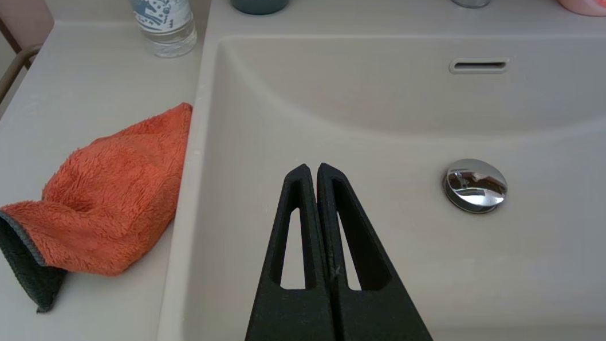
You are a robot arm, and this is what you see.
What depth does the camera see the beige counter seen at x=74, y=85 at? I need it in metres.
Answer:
0.499 m
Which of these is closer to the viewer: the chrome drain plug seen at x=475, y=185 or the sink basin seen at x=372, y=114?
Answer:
the chrome drain plug
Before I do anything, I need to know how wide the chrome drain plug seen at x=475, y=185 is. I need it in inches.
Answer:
2.6 in
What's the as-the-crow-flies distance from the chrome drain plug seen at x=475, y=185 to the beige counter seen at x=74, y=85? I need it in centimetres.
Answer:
52.4 cm
